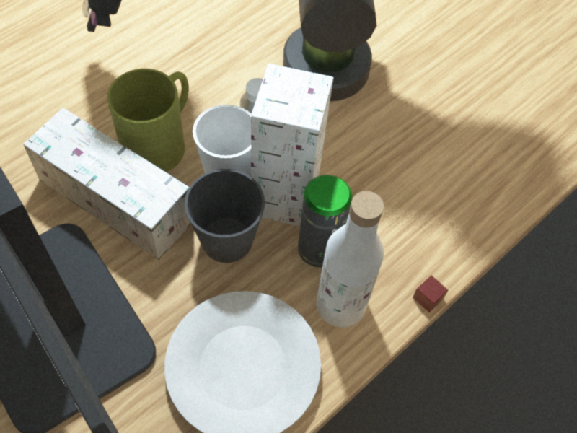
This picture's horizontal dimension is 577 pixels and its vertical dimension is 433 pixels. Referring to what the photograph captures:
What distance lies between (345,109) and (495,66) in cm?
24.0

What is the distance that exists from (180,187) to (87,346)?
207mm

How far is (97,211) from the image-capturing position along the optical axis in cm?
90.7

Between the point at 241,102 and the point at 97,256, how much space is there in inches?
10.30

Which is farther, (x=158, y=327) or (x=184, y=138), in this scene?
(x=184, y=138)

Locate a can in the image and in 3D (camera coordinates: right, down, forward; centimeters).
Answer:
(322,216), at (3.7, 0.0, 79.6)

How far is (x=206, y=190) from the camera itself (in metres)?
0.88

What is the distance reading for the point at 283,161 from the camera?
2.688 feet

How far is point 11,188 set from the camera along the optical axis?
62.0 cm

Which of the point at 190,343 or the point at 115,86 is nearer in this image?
the point at 190,343

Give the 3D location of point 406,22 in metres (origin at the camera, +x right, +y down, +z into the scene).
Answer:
(0.178, -0.294, 1.120)

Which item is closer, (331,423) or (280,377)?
(280,377)

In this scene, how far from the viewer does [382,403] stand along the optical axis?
1589 millimetres

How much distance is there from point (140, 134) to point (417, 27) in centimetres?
47.5

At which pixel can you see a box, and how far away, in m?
(109,182), 0.862 m

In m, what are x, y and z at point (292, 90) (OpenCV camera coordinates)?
(0.004, -0.133, 0.781)

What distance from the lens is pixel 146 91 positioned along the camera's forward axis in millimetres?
941

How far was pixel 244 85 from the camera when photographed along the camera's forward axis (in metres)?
1.04

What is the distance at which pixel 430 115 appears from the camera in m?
1.03
